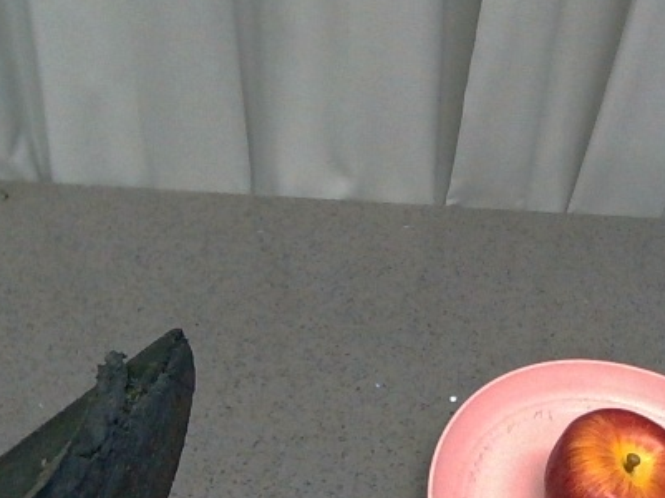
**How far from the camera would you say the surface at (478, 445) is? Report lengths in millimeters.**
around 415 mm

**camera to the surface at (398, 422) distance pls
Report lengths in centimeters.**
around 44.9 cm

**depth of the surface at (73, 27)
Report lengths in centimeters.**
around 61.6 cm

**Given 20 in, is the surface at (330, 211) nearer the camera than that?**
no

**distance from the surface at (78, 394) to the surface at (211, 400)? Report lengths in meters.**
around 0.092 m

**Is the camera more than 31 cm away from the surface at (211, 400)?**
yes

